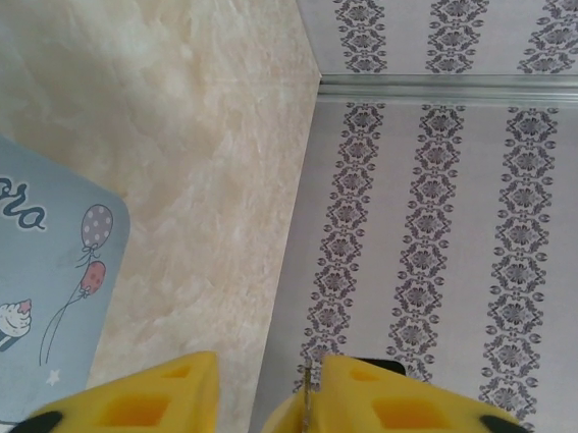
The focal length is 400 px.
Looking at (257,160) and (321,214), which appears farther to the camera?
(321,214)

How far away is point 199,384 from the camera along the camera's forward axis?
0.237 ft

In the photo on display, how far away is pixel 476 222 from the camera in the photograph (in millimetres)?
645

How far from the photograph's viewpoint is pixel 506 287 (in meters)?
0.61

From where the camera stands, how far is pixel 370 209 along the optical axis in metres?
0.70

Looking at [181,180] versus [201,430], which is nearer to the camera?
[201,430]

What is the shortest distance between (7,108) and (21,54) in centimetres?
2.8

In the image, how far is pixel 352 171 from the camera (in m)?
0.72

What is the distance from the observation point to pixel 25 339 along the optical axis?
12.3cm

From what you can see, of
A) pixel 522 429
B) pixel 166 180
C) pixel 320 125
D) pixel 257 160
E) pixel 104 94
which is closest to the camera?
pixel 522 429

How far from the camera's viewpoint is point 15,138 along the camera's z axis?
18.8 cm

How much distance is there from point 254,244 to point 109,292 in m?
0.35

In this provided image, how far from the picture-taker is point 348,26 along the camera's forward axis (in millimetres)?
627

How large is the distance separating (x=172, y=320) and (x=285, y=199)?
29.9 centimetres

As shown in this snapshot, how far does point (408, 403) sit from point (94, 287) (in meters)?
0.12

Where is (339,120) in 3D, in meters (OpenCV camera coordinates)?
(0.094, -0.178, 0.757)

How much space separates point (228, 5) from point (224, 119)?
10.3 cm

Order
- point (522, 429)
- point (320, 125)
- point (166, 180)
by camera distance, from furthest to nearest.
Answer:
point (320, 125) > point (166, 180) > point (522, 429)

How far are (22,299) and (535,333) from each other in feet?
2.13

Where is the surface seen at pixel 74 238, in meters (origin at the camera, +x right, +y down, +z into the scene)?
(-0.076, 0.008, 0.137)

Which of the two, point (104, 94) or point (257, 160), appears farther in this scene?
point (257, 160)

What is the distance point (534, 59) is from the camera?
62.4 centimetres

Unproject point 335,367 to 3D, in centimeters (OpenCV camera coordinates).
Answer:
(1.0, 3.1, 8.2)
